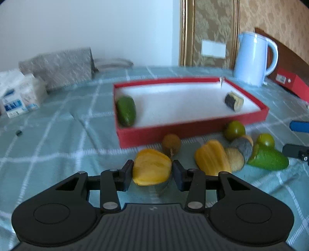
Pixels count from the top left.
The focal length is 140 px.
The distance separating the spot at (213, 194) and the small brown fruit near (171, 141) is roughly 8.3 cm.
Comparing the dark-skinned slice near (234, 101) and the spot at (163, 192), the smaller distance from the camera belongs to the spot at (163, 192).
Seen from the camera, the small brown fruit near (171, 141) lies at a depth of 18.1 cm.
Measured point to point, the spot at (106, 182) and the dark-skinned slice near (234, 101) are 29.7 cm apart.
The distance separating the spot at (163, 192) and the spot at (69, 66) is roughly 47.2 cm.
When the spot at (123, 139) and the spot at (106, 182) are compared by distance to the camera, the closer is the spot at (106, 182).
